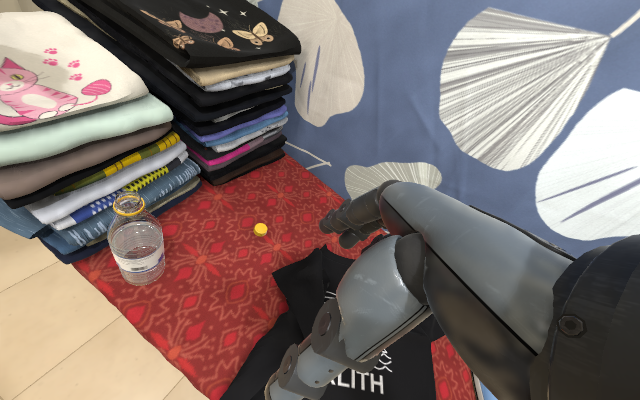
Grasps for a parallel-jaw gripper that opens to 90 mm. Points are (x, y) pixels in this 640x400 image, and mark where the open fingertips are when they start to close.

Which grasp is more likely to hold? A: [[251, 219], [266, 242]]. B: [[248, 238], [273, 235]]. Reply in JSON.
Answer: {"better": "A", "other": "slips"}

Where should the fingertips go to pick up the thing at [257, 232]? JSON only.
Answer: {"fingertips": [[249, 225], [271, 234]]}

